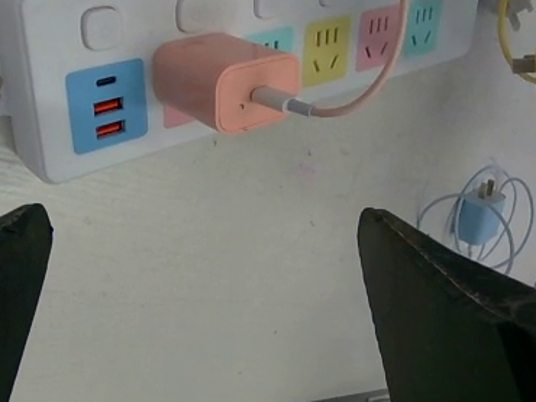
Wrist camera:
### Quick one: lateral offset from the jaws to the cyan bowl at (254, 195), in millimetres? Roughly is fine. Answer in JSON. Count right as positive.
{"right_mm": null}

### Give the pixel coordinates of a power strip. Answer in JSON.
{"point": [45, 21]}

